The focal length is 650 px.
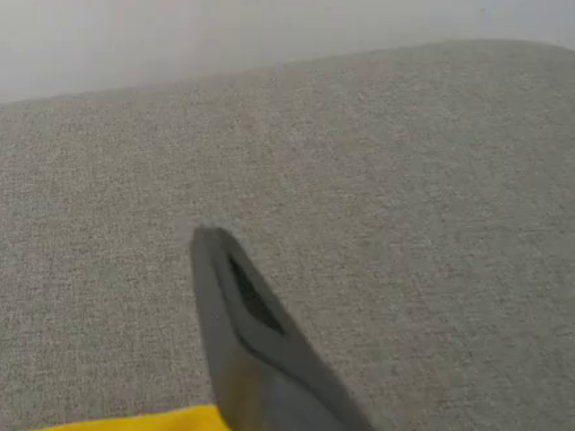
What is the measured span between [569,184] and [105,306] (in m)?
0.212

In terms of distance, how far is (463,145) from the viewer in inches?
13.94

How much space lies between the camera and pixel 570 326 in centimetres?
27.1

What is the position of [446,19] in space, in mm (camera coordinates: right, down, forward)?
(116, -151, 547)

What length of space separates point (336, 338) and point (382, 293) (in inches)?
1.16

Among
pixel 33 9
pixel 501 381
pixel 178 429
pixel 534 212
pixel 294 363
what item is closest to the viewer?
pixel 294 363

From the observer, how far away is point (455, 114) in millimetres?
377

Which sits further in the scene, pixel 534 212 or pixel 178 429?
pixel 534 212

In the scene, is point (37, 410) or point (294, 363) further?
point (37, 410)

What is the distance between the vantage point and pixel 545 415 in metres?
0.242

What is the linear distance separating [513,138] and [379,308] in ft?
0.463

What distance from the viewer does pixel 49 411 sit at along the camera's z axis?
0.213 meters

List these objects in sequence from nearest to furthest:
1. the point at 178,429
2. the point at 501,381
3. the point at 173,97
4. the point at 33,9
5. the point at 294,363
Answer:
the point at 294,363
the point at 178,429
the point at 501,381
the point at 173,97
the point at 33,9

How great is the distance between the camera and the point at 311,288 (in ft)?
0.882

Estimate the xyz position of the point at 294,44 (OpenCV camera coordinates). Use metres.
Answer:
(0.005, -0.134, 0.530)

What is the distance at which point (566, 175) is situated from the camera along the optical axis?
1.118ft

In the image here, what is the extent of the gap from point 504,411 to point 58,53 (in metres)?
0.385

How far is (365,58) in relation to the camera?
43.0cm

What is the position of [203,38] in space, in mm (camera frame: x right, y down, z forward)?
(-63, -137, 505)

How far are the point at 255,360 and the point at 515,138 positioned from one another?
0.303 m

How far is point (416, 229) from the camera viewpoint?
30.1cm

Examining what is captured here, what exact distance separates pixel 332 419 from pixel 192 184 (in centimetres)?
24.1

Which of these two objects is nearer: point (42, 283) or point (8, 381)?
point (8, 381)
